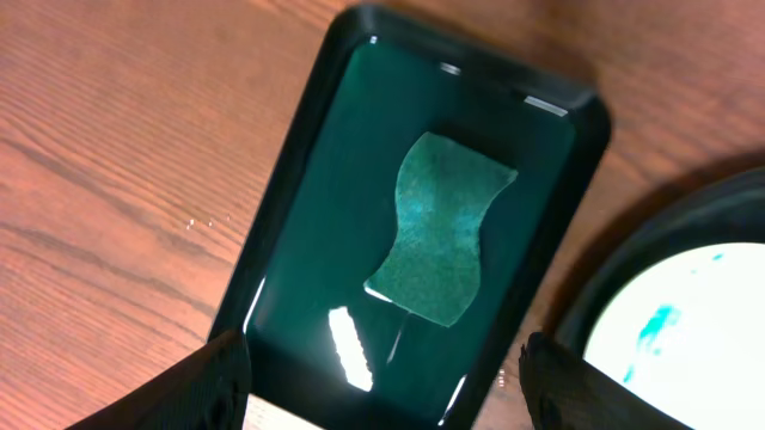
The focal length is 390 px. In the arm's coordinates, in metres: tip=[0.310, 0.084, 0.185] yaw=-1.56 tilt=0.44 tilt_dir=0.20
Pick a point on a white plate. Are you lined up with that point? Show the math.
White plate: pixel (675, 342)
Going straight down, the gripper lands at: (406, 260)
Gap right in the image ≈ 0.186 m
Gap up in the image ≈ -0.057 m
Image right, in the arm's axes = (cos(yaw), sin(yaw)) = (cos(-1.56), sin(-1.56)) = (0.011, -1.000)
Image up, in the arm's axes = (-sin(yaw), cos(yaw)) = (1.000, 0.011)
Move = gap right * image right + gap up * image up = 0.186 * (0.011, -1.000) + (-0.057) * (1.000, 0.011) = (-0.055, -0.187) m
Target = tip + move = (0.310, 0.084) + (-0.055, -0.187) = (0.255, -0.103) m
Length of the move = sqrt((-0.055)^2 + (-0.187)^2) = 0.195 m
Lined up (within 0.02 m)? 0.195 >= 0.02, so no
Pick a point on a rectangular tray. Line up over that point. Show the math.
Rectangular tray: pixel (442, 374)
Going straight down, the gripper lands at: (406, 260)
Gap right in the image ≈ 0.027 m
Gap up in the image ≈ -0.088 m
Image right, in the arm's axes = (cos(yaw), sin(yaw)) = (cos(-1.56), sin(-1.56)) = (0.011, -1.000)
Image up, in the arm's axes = (-sin(yaw), cos(yaw)) = (1.000, 0.011)
Move = gap right * image right + gap up * image up = 0.027 * (0.011, -1.000) + (-0.088) * (1.000, 0.011) = (-0.088, -0.028) m
Target = tip + move = (0.310, 0.084) + (-0.088, -0.028) = (0.222, 0.056) m
Length of the move = sqrt((-0.088)^2 + (-0.028)^2) = 0.092 m
Lined up already (within 0.02 m)? 0.092 >= 0.02, so no
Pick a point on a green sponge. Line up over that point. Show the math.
Green sponge: pixel (452, 179)
Going straight down, the gripper lands at: (406, 260)
Gap right in the image ≈ 0.030 m
Gap up in the image ≈ 0.053 m
Image right, in the arm's axes = (cos(yaw), sin(yaw)) = (cos(-1.56), sin(-1.56)) = (0.011, -1.000)
Image up, in the arm's axes = (-sin(yaw), cos(yaw)) = (1.000, 0.011)
Move = gap right * image right + gap up * image up = 0.030 * (0.011, -1.000) + 0.053 * (1.000, 0.011) = (0.053, -0.029) m
Target = tip + move = (0.310, 0.084) + (0.053, -0.029) = (0.363, 0.055) m
Length of the move = sqrt(0.053^2 + (-0.029)^2) = 0.060 m
Lined up already (within 0.02 m)? 0.060 >= 0.02, so no
